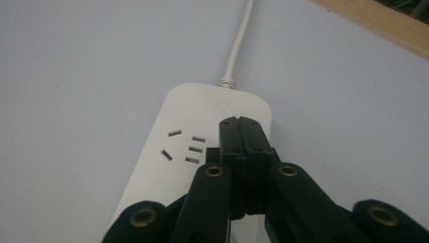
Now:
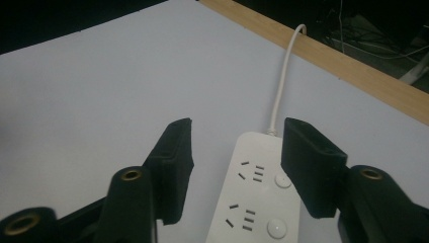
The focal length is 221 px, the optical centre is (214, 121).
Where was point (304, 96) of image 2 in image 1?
[279, 36]
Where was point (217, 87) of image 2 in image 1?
[157, 26]
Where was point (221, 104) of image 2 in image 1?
[160, 49]
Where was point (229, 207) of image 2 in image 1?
moved
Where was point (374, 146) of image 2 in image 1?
[373, 100]
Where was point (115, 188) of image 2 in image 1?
on the gripper
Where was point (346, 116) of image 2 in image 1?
[336, 61]
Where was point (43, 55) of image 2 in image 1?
out of view
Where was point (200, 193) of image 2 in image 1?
[114, 182]
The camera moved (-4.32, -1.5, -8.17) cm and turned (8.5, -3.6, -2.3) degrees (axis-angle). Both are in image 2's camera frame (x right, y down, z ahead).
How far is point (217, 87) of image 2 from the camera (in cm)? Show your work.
Match in image 1: (157, 26)
Lens distortion: small
Without the rotation = (157, 26) rotated by (-8.5, 3.6, 2.3) degrees = (177, 62)
Parallax in x = 177 - 217 = -40 px
Pixels from centre = 177 - 214 = -37 px
Depth = (focal length × move right - pixels from centre × move ahead) / parallax = (221 × (-4.32) - (-37) × (-8.17)) / (-40) = (-954.72 - 302.29) / (-40) = -1257.01 / (-40) = 31.4 cm
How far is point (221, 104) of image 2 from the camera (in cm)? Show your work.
Match in image 1: (160, 49)
Lens distortion: small
Without the rotation = (160, 49) rotated by (-8.5, 3.6, 2.3) degrees = (178, 83)
Parallax in x = 178 - 221 = -43 px
Pixels from centre = 178 - 214 = -36 px
Depth = (focal length × move right - pixels from centre × move ahead) / parallax = (221 × (-4.32) - (-36) × (-8.17)) / (-43) = (-954.72 - 294.12) / (-43) = -1248.84 / (-43) = 29.0 cm
